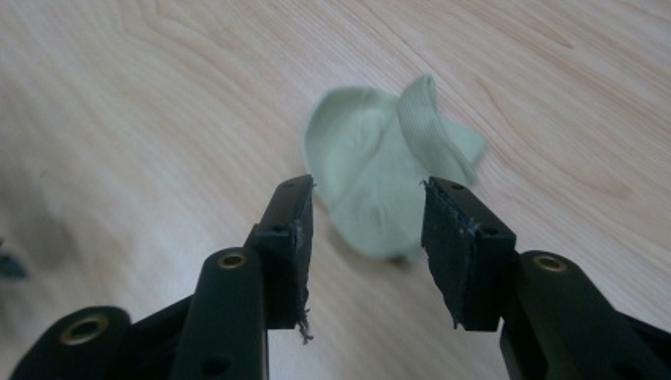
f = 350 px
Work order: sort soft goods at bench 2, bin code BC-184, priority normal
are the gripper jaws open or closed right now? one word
Open
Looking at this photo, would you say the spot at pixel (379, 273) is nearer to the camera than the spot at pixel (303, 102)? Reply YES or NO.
YES
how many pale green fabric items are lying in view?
There is one pale green fabric item.
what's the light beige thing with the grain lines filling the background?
It's a flat surface with a wood-grain finish.
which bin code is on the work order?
Bin code BC-184
